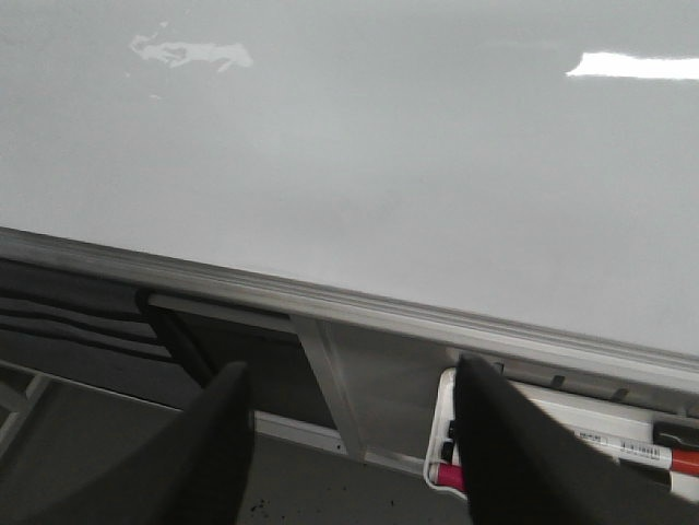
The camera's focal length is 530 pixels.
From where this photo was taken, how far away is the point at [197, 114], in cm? It's about 27.4 cm away.
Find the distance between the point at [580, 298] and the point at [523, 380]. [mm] ~155 mm
